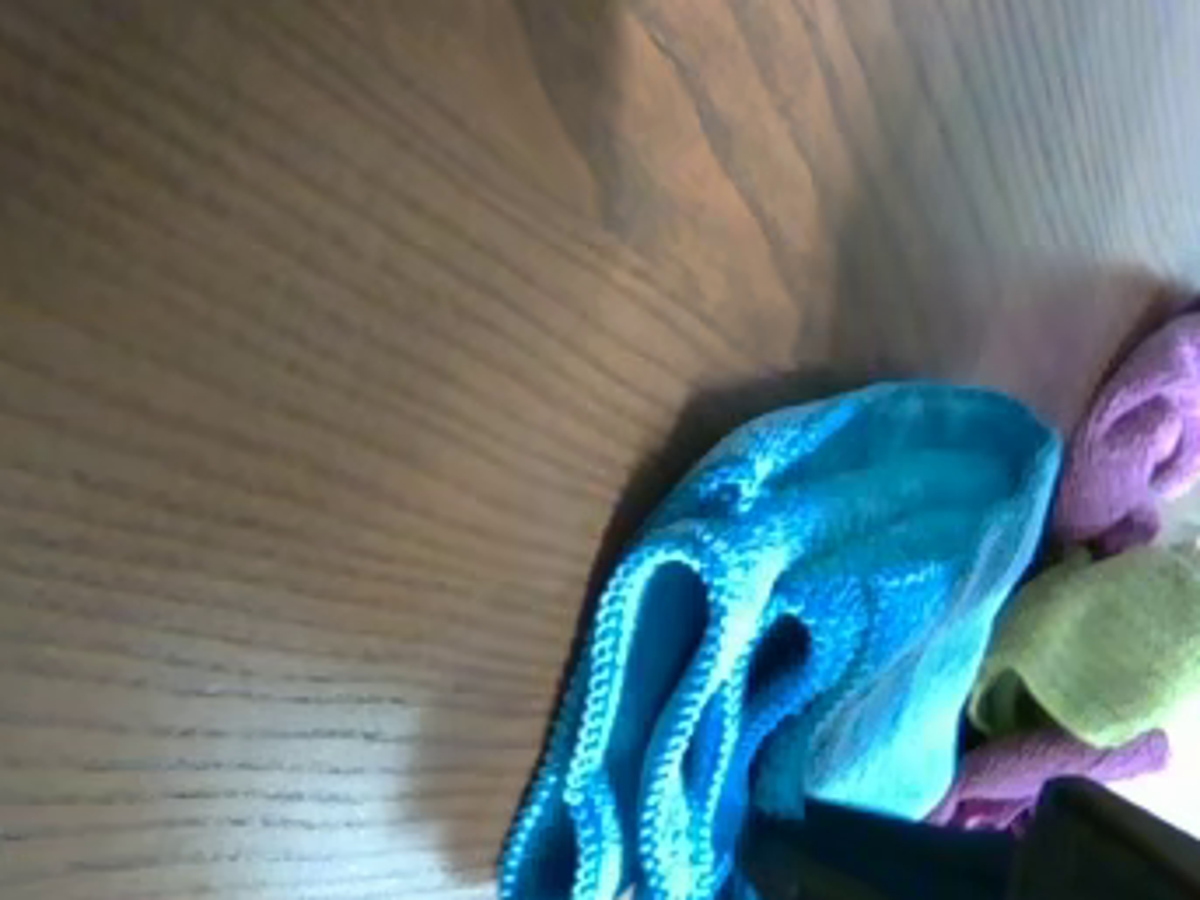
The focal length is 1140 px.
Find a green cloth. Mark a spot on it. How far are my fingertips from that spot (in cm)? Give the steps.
Where the fingertips would meet: at (473, 832), depth ~ 9.5 cm
Green cloth: at (1117, 632), depth ~ 43.7 cm
Forward = object depth - fingertip depth = 43.7 - 9.5 = 34.2 cm
Right of the fingertips ~ 24.6 cm
Down from the fingertips ~ 4.4 cm
Total distance = sqrt(forward**2 + right**2 + down**2) = sqrt(34.2**2 + 24.6**2 + 4.4**2) = 42.4 cm
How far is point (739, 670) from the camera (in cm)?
20.4
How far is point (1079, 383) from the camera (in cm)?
44.1
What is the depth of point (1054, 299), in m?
0.37
